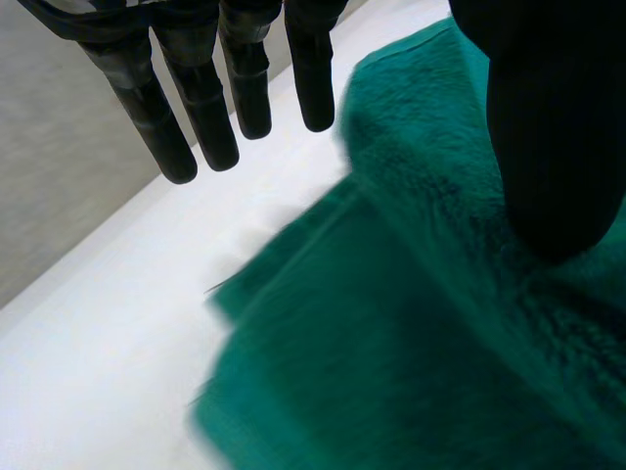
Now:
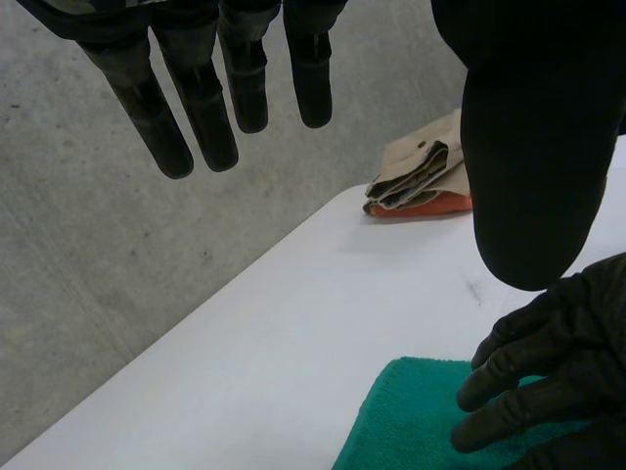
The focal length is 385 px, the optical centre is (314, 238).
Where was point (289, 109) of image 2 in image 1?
out of view
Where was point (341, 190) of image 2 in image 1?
out of view
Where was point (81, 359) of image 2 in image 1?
[100, 174]
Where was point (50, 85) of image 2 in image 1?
out of view
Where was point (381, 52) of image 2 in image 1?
out of view
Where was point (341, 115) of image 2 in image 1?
out of view
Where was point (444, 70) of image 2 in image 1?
out of view
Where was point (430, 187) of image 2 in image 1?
out of view
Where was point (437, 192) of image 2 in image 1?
out of view
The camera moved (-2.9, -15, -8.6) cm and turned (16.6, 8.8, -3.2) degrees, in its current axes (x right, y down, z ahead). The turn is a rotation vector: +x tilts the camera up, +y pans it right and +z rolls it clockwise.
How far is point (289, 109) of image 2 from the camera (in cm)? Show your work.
Same point in image 1: out of view, so can't triangulate
Depth by eye ≈ 91.2 cm
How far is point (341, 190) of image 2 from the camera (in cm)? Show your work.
Same point in image 1: out of view, so can't triangulate
Depth by eye ≈ 103.1 cm
